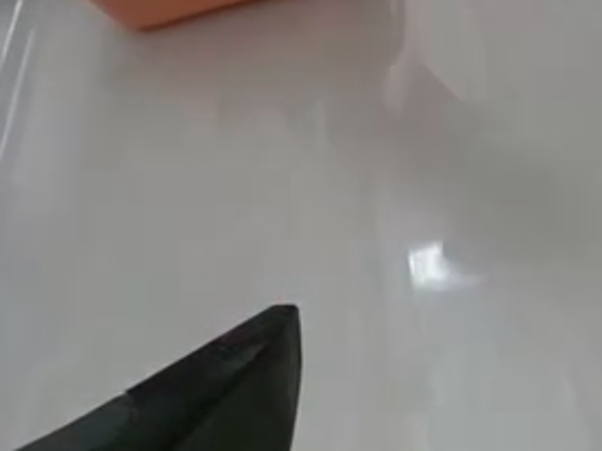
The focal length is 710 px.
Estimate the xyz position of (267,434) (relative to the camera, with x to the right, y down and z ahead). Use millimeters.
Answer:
(-4, 26, 91)

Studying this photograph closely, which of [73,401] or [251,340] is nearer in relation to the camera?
[251,340]

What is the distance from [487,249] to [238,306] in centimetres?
12.8

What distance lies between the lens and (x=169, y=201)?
430 millimetres

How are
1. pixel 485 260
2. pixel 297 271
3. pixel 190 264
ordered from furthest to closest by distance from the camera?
1. pixel 190 264
2. pixel 297 271
3. pixel 485 260

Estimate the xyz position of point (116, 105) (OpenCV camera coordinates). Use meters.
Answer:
(-0.120, -0.080, 0.499)

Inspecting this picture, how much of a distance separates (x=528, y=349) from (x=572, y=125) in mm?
121

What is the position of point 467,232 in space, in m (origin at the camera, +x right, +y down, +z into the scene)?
(0.080, 0.003, 0.332)

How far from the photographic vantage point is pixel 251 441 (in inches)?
3.39

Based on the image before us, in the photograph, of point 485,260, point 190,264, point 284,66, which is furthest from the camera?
point 284,66

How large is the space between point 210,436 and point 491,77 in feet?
1.11

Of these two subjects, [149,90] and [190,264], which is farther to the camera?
[149,90]

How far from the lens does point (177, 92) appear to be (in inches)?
18.94

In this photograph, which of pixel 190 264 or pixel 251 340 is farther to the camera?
pixel 190 264

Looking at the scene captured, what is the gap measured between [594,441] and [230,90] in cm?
30.7

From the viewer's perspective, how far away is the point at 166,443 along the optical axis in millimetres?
68

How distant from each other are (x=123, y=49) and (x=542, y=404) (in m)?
0.39

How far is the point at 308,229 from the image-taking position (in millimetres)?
374

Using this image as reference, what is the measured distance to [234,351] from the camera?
89 mm

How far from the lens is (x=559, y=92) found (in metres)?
0.35

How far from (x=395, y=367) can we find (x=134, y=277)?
0.17m

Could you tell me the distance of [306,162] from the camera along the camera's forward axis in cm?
40.1

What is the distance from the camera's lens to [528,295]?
0.30 m
